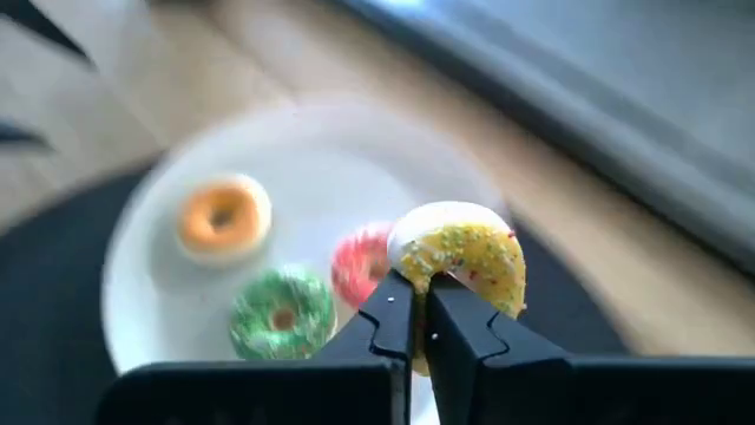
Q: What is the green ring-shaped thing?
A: It is a small toy-like donut with green icing.
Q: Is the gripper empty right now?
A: No, it has something between its fingers.
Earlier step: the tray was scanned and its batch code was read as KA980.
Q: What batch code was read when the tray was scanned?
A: The batch code was KA980.
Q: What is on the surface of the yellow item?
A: Small colourful sprinkles
Q: Is the orange donut at (224, 218) on the left or right of the gripper as seen in the photo? Answer in JSON.
A: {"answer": "left"}
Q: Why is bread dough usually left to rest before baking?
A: So the yeast can make it rise
